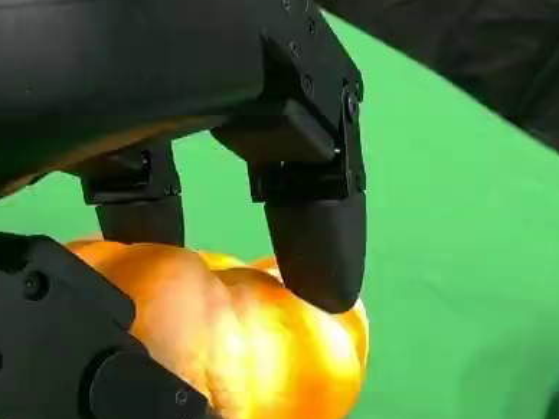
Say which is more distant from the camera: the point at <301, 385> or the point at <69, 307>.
the point at <301, 385>
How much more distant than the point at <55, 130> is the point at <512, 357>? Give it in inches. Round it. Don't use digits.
seven inches
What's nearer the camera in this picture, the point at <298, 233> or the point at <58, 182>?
the point at <298, 233>
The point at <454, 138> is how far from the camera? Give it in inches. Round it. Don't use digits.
seventeen inches
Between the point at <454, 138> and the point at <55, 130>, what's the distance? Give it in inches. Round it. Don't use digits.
sixteen inches
